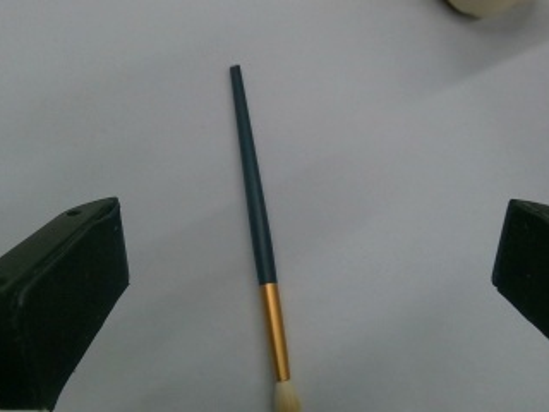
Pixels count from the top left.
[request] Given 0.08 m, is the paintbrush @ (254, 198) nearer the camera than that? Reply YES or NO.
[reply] NO
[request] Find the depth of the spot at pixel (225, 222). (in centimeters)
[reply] 16.0 cm
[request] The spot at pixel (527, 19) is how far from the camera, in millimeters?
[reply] 232 mm
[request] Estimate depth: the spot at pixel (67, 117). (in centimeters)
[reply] 16.4 cm
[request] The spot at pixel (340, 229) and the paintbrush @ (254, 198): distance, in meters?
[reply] 0.041 m
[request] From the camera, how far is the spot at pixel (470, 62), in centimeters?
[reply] 21.3 cm
